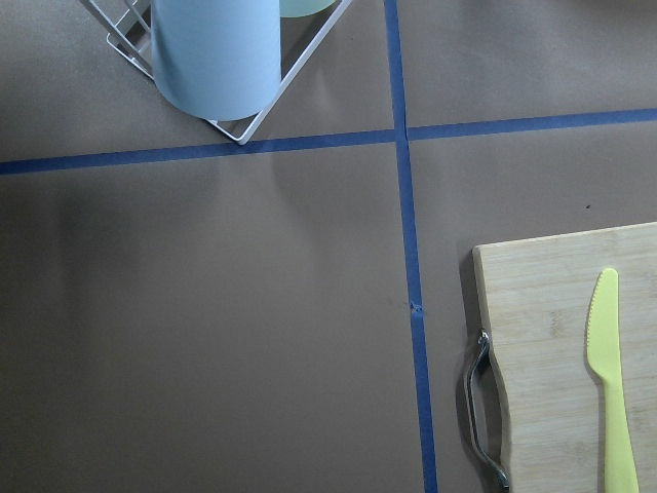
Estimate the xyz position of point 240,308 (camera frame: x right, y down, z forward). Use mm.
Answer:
(-66, 45, 360)

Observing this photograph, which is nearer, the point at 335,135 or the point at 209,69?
the point at 209,69

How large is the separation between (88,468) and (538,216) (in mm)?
385

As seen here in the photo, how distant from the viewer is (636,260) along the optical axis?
34.6 cm

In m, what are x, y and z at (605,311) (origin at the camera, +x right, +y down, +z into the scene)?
(0.198, 0.045, 0.342)

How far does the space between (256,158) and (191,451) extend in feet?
0.736

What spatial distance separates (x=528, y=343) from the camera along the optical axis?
1.124 ft

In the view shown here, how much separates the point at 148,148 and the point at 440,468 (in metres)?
0.326

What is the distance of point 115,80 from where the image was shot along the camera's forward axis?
14.56 inches

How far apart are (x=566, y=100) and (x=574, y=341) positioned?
182 mm

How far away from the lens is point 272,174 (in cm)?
36.5

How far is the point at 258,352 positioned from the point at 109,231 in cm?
14.6

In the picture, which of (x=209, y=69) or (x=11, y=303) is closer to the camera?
(x=209, y=69)

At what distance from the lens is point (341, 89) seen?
368mm

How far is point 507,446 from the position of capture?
1.134ft

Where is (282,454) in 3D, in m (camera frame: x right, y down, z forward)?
(-0.034, 0.152, 0.354)

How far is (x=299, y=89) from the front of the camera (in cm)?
36.8

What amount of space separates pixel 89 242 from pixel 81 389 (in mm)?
110

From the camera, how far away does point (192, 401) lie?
35.6 cm

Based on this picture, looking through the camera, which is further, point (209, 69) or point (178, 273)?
point (178, 273)

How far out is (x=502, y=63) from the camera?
14.44 inches
